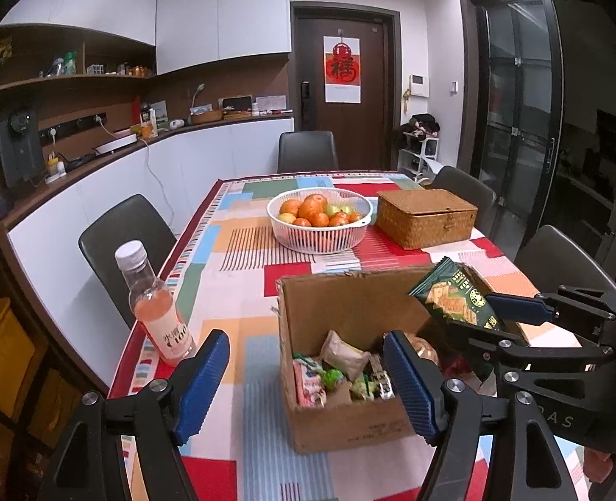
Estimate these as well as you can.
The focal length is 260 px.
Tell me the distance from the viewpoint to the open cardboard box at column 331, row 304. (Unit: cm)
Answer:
29.1 cm
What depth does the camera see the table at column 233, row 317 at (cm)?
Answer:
42.1 cm
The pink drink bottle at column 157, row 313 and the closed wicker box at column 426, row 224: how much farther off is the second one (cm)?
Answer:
27.3 cm
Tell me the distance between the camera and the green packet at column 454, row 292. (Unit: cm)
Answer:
15.7 cm
